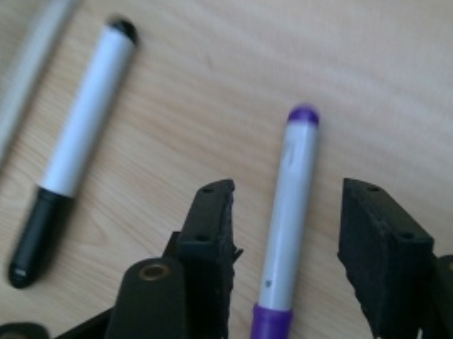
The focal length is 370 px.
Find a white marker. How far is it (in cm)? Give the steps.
Location: (57, 188)
Opposite edges: (20, 287), (124, 21)
Apparent size = √((124 − 20)² + (287 − 21)²) = 286 px
True size ≈ 13.5 cm
Depth = focal length × true size ÷ apparent size = 370 × 13.5 ÷ 286 = 17.5 cm
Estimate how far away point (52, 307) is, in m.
0.173
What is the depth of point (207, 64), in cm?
18.1
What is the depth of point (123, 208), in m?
0.176
